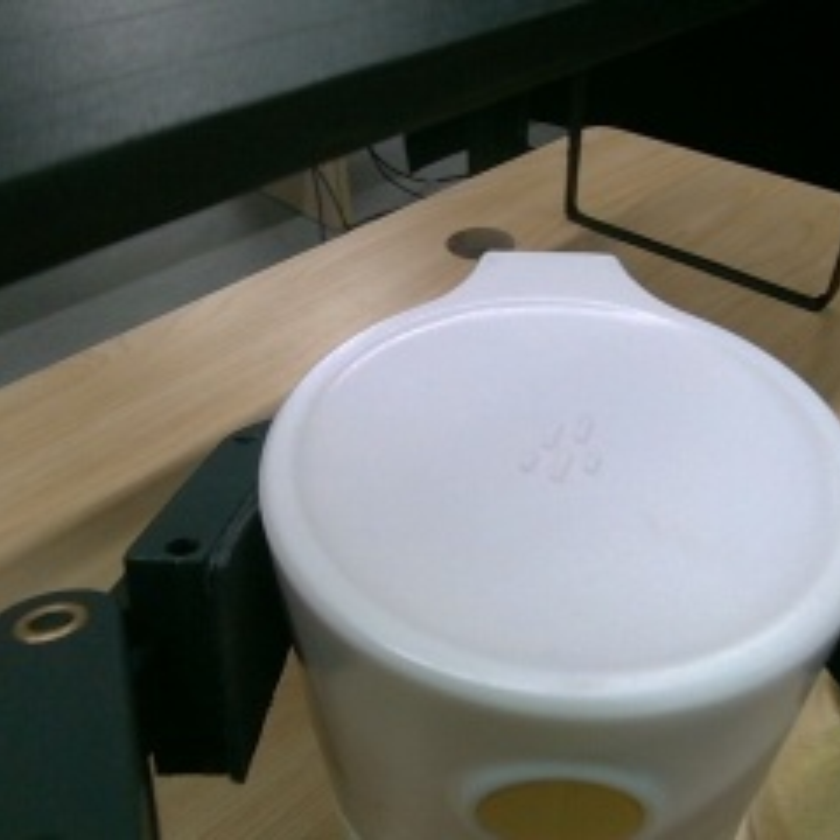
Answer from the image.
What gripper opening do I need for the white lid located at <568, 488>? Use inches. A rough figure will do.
2 inches.
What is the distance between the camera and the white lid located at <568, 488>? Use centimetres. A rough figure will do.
7 centimetres.
